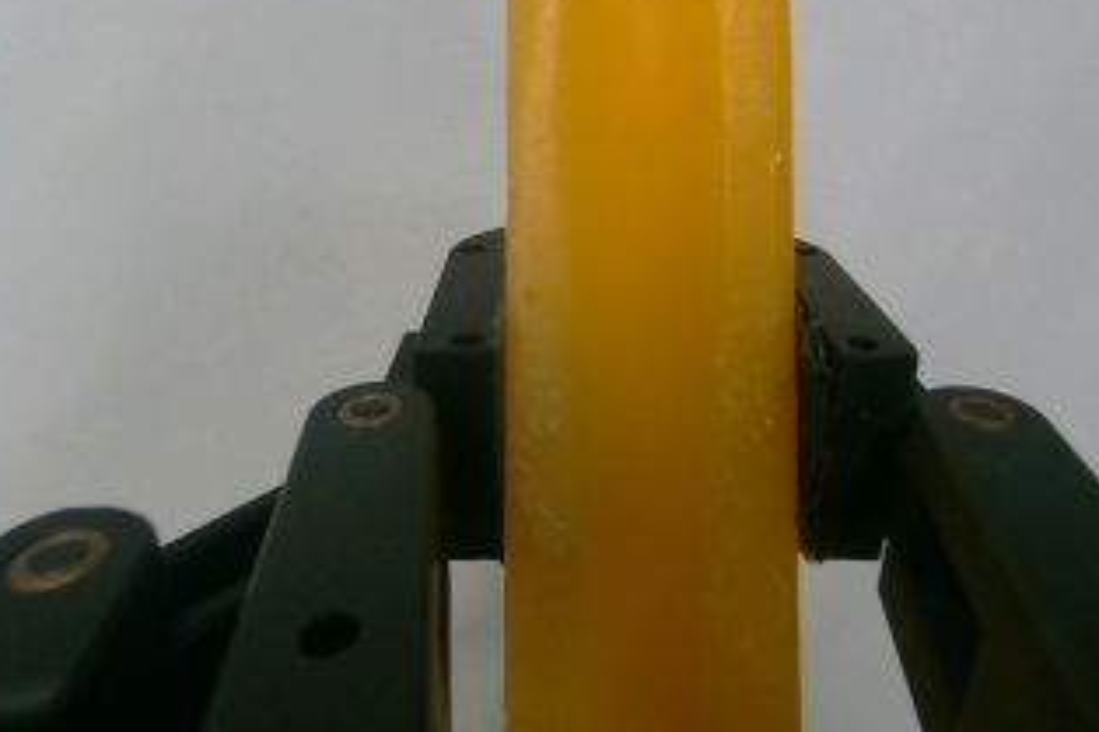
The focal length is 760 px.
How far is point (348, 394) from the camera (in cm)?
8.1
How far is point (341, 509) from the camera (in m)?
0.063
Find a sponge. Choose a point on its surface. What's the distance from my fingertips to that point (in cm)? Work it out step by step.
Where the fingertips would meet: at (653, 355), depth ≈ 11.2 cm
Sponge: at (649, 327), depth ≈ 8.3 cm
Forward = object depth - fingertip depth = 8.3 - 11.2 = -2.9 cm
Right of the fingertips ≈ -0.3 cm
Down from the fingertips ≈ -0.5 cm
Distance = √(forward² + right² + down²) = √((-2.9)² + (-0.3)² + (-0.5)²) = 3.0 cm
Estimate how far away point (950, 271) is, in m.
0.199
